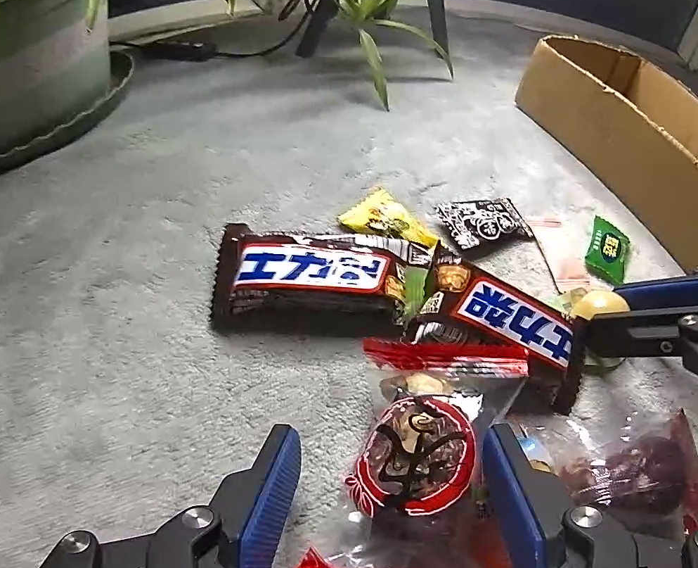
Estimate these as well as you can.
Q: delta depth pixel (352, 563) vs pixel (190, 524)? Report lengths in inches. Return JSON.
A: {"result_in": 1.4}
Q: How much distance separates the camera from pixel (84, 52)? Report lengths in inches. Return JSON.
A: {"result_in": 8.3}
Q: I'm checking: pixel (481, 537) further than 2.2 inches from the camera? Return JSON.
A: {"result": true}
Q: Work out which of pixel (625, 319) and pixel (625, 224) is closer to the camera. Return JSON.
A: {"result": "pixel (625, 319)"}
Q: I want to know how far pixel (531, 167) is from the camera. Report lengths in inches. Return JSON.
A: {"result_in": 9.9}
